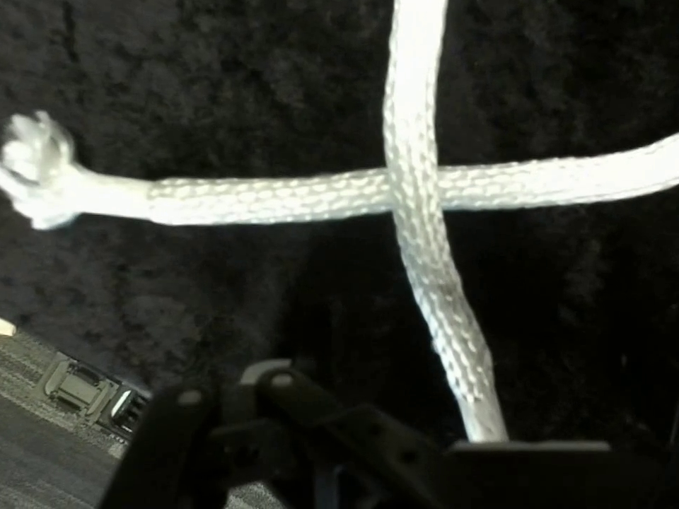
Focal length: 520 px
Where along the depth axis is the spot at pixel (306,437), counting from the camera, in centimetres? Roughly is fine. Approx. 10 centimetres
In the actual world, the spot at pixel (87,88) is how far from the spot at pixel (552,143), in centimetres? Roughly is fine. Approx. 14 centimetres
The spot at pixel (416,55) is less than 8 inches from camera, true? Yep
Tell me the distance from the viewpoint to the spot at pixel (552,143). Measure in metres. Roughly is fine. Approx. 0.15 metres
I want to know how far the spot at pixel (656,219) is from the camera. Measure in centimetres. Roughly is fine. Approx. 16 centimetres
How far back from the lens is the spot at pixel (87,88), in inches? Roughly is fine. Approx. 6 inches
